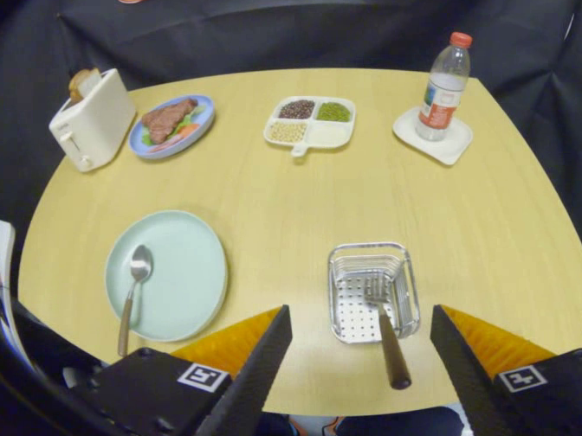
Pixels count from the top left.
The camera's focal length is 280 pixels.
From this vantage point, how far off is the surface at x=390, y=7? Give it in metres.
0.520 m.

Tell me the distance from the camera to the wooden worktop at x=294, y=195. Give it in metres.
0.417 m.

Camera distance of the white coaster at x=433, y=138? Give it in metres.
0.427 m.

The surface at x=536, y=120 — depth? Give it in metres.
0.632 m.

Estimate the real-world distance between the pale green plate at x=177, y=281 and the wooden worktop at x=294, y=195. Give it in metres.
0.225 m.

What distance separates the surface at x=233, y=110 from the camera? Give it in metres.
0.577 m.

Please report the distance between the lens and the pale green plate at x=177, y=281. Give it in metres.
0.349 m.

How far is the white coaster at x=433, y=138 to the surface at x=417, y=331? Give it in metres.
0.369 m.

